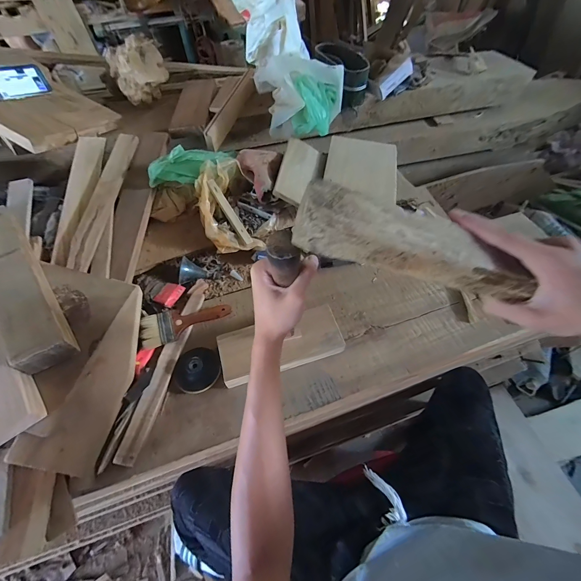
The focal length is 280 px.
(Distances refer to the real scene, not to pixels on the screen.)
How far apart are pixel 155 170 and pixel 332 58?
678mm

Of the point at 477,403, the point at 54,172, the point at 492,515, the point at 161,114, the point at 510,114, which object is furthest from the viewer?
the point at 510,114

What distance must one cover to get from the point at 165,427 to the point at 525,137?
66.84 inches

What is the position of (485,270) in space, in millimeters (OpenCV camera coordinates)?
(177, -19, 258)

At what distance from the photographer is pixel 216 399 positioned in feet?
1.718

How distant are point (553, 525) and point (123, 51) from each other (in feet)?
6.517

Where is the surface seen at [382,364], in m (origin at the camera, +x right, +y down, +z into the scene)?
(0.185, 0.149, 0.571)

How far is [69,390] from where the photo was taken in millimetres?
445

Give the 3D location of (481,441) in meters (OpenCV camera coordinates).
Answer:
(0.395, 0.311, 0.587)

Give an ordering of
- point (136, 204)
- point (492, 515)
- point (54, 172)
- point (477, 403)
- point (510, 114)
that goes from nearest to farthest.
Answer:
point (492, 515) → point (477, 403) → point (136, 204) → point (54, 172) → point (510, 114)

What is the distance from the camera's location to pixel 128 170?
2.542ft

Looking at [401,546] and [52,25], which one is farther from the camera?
[52,25]

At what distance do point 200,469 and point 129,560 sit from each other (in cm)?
64.2

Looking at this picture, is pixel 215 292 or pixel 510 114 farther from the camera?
pixel 510 114

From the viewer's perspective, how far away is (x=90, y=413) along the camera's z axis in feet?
1.535

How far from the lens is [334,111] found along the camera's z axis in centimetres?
79.5

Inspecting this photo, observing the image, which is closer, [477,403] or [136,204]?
[477,403]

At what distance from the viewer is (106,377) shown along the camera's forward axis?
0.487 metres

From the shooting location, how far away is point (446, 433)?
599 millimetres

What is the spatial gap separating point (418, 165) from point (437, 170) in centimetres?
10.3

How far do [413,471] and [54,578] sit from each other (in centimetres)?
111.6

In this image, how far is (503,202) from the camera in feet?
4.686

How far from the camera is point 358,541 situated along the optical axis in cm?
47.0
